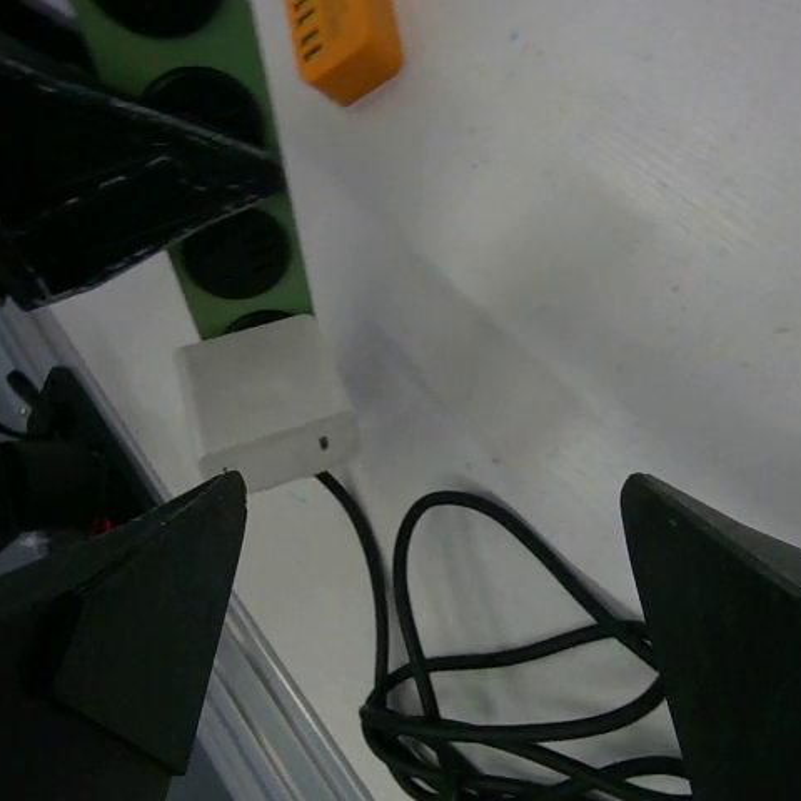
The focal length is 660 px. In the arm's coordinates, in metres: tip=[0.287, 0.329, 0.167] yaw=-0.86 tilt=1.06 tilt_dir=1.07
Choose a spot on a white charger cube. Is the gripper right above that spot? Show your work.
White charger cube: at (271, 418)
Where the gripper would land: (631, 478)
Error right in the image: about -0.082 m
Error up in the image: about 0.021 m
Image right, in the arm's axes = (cos(yaw), sin(yaw)) = (cos(-0.86), sin(-0.86)) = (0.652, -0.758)
Image up, in the arm's axes = (-sin(yaw), cos(yaw)) = (0.758, 0.652)
Move = error right * image right + error up * image up = -0.082 * (0.652, -0.758) + 0.021 * (0.758, 0.652) = (-0.038, 0.076) m
New position = tip + move = (0.287, 0.329) + (-0.038, 0.076) = (0.249, 0.405) m
Distance to move = sqrt((-0.038)^2 + 0.076^2) = 0.085 m
Lined up (within 0.02 m)? 0.085 >= 0.02, so no
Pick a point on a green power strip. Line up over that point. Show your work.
Green power strip: at (130, 59)
Where the gripper would land: (631, 478)
Error right in the image: about -0.079 m
Error up in the image: about 0.115 m
Image right, in the arm's axes = (cos(yaw), sin(yaw)) = (cos(-0.86), sin(-0.86)) = (0.652, -0.758)
Image up, in the arm's axes = (-sin(yaw), cos(yaw)) = (0.758, 0.652)
Move = error right * image right + error up * image up = -0.079 * (0.652, -0.758) + 0.115 * (0.758, 0.652) = (0.036, 0.135) m
New position = tip + move = (0.287, 0.329) + (0.036, 0.135) = (0.323, 0.464) m
Distance to move = sqrt(0.036^2 + 0.135^2) = 0.140 m
Lined up before the move (within 0.02 m)? 0.140 >= 0.02, so no
